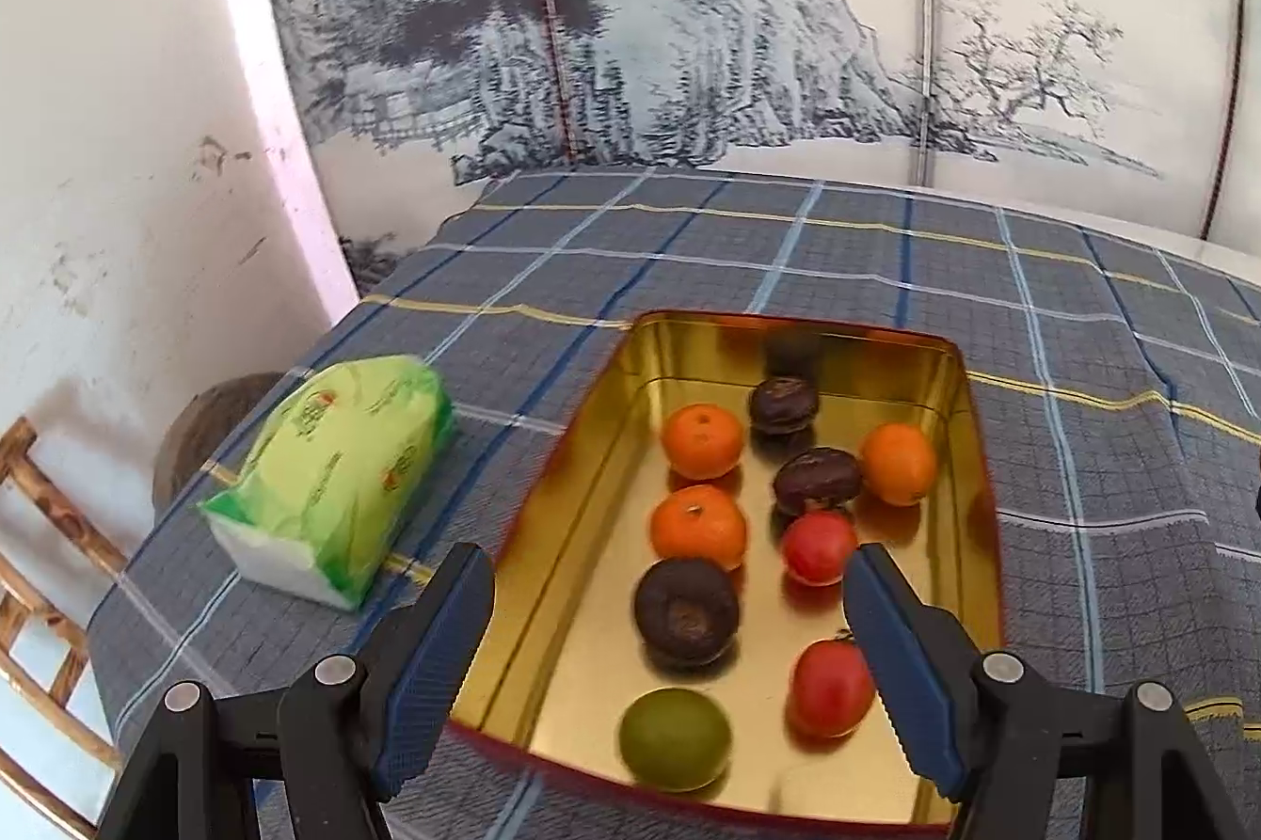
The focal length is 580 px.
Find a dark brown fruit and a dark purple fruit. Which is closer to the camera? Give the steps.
Dark brown fruit: at (684, 598), depth: about 20.0 cm
Dark purple fruit: at (784, 403), depth: about 28.9 cm
Compare the depths: 20.0 < 28.9
Closer to the camera: dark brown fruit
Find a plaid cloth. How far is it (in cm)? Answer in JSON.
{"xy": [1129, 373], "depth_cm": 31.2}
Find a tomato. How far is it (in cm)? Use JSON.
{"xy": [831, 696], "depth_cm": 16.7}
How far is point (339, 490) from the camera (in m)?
0.227
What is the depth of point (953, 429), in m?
0.260
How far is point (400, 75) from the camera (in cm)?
70.7
